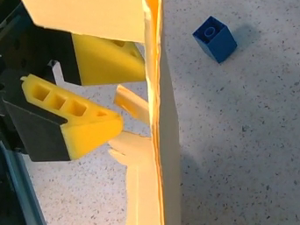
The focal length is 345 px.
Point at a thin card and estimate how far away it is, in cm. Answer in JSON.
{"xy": [155, 109], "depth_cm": 7.5}
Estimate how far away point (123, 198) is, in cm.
42.5
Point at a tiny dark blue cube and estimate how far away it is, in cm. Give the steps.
Location: (214, 38)
Edges: (201, 24), (231, 54)
Size in pixels = √((231 − 201)² + (54 − 24)²) = 42 px
Real size ≈ 5.1 cm
Depth = focal length × real size ÷ size in pixels = 345 × 5.1 ÷ 42 = 41.9 cm
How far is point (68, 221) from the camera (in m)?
0.455
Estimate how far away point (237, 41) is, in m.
0.429
